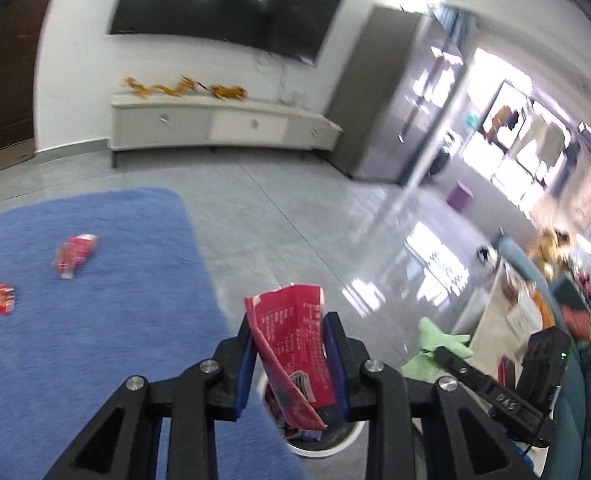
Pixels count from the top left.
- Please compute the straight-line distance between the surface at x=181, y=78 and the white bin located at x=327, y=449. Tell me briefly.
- Roughly 1.89 m.
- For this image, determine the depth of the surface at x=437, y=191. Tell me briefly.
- 3.45 m from the camera.
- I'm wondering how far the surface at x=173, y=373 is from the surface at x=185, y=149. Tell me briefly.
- Somewhere around 1.73 m.
